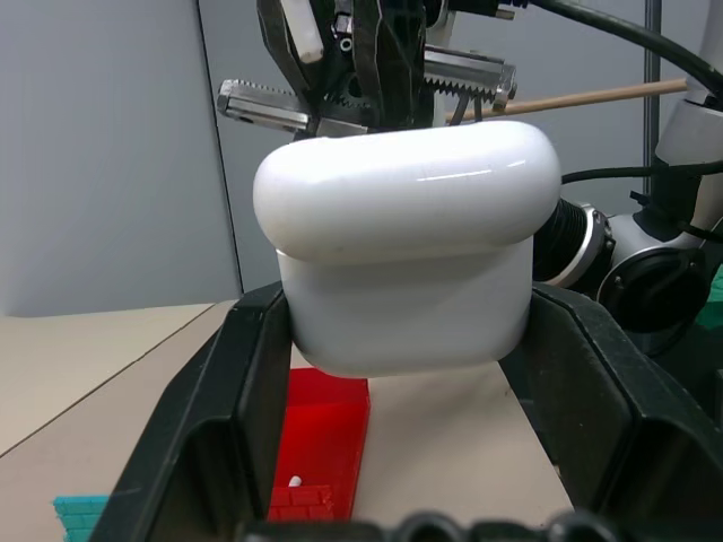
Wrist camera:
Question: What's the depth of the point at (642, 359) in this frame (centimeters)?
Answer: 6.4 cm.

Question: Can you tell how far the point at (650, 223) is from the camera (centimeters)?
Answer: 29.9 cm.

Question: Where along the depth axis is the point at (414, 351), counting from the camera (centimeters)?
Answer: 8.9 cm.

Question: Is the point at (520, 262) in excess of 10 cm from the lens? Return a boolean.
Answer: False

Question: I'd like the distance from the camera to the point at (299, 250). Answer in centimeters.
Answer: 7.5 cm.

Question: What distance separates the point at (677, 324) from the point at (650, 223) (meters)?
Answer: 0.074 m.

